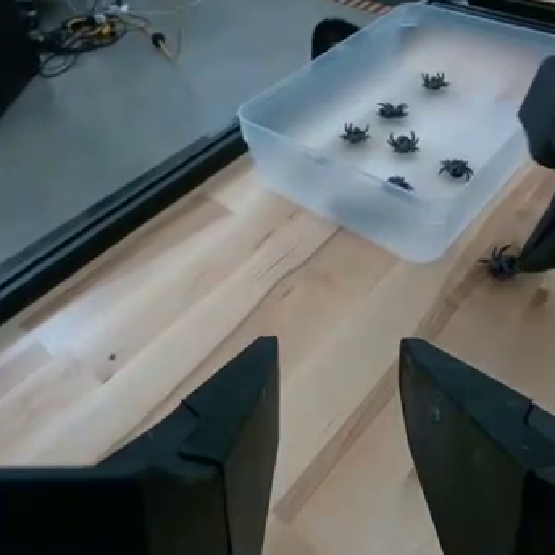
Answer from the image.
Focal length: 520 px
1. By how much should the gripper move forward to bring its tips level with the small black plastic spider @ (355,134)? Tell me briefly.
About 0.386 m.
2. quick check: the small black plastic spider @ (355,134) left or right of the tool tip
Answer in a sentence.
Pretty sure it's right.
